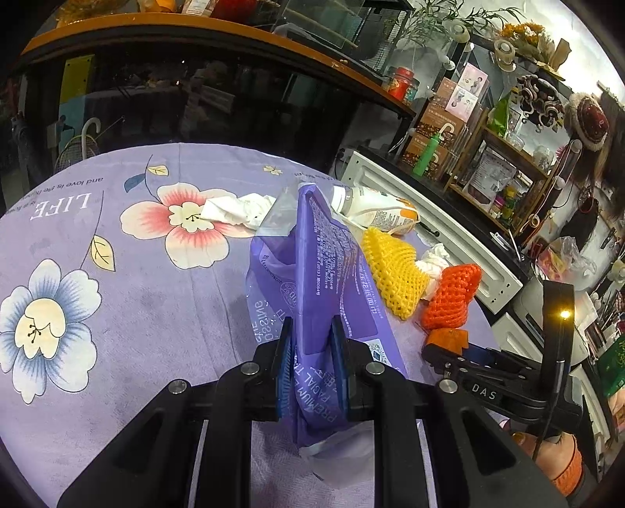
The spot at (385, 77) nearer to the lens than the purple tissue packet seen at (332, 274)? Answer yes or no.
no

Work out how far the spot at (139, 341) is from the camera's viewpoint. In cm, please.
13.0

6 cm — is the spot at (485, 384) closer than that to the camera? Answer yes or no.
no

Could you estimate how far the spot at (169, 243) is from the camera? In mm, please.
207

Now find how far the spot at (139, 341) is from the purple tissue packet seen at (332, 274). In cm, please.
14.3

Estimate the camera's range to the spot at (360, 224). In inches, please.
13.8

